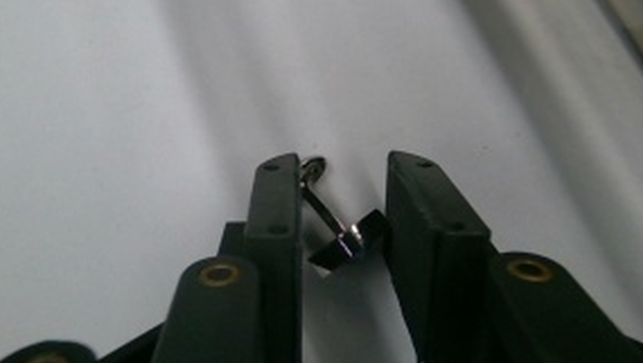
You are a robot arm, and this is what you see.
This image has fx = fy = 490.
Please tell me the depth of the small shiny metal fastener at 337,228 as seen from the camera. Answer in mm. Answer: 101 millimetres.
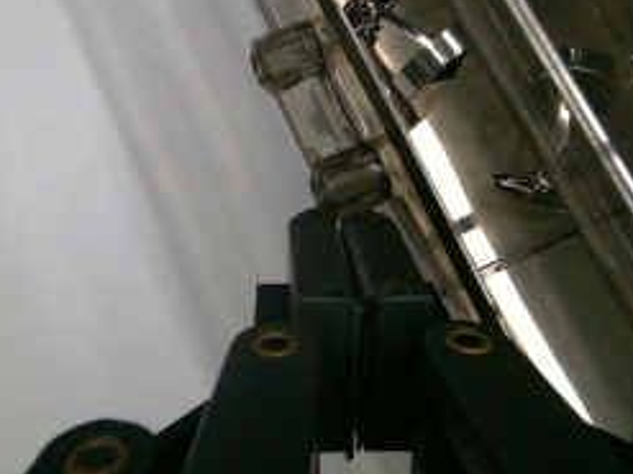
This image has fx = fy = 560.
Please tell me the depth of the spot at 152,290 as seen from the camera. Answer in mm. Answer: 174 millimetres.
